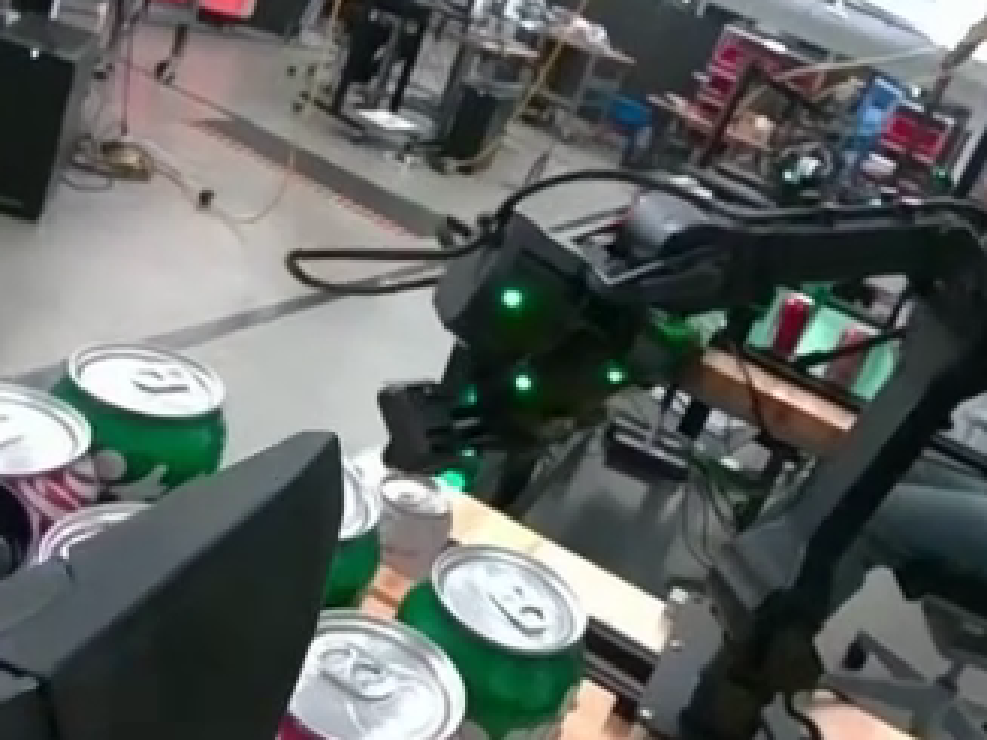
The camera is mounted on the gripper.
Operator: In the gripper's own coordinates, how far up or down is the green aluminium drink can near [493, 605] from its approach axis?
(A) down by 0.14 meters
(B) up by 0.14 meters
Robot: (A) down by 0.14 meters
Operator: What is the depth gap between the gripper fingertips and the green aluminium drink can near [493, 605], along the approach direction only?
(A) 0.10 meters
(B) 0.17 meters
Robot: (B) 0.17 meters
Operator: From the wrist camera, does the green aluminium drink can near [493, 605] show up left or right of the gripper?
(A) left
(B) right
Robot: (A) left
